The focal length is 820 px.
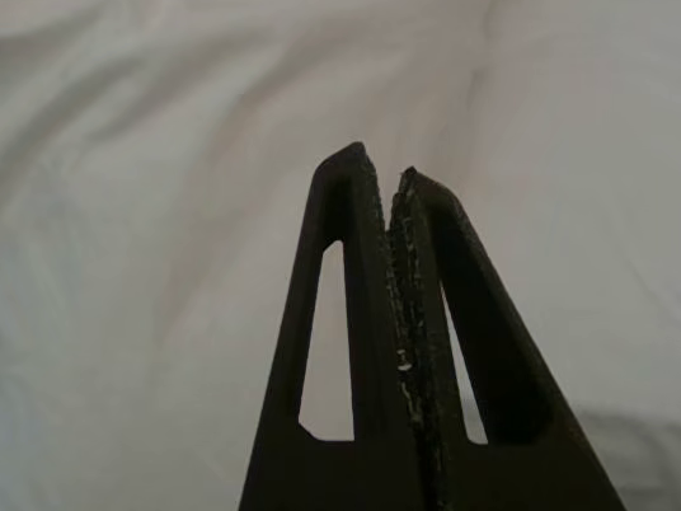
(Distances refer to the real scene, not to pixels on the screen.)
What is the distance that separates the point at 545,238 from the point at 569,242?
1.5 centimetres

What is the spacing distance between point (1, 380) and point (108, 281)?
66 mm

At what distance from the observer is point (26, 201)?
372mm

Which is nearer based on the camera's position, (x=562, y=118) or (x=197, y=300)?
(x=197, y=300)

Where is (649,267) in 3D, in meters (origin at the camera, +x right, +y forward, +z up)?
(0.192, 0.506, -0.007)

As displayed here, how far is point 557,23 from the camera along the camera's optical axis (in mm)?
709

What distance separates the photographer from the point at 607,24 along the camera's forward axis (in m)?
0.698

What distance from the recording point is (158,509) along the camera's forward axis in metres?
0.364

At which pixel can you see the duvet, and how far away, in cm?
[122, 85], 37.5 cm

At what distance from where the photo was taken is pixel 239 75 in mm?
390

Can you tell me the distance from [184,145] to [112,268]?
0.066 m

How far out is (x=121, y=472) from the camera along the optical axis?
1.190 ft

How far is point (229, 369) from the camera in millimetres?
375

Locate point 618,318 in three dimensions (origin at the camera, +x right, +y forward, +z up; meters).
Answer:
(0.165, 0.486, -0.037)

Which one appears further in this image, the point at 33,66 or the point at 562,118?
the point at 562,118

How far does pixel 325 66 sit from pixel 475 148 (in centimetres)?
19.7

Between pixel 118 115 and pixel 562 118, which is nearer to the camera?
pixel 118 115

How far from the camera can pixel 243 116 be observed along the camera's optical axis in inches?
15.37
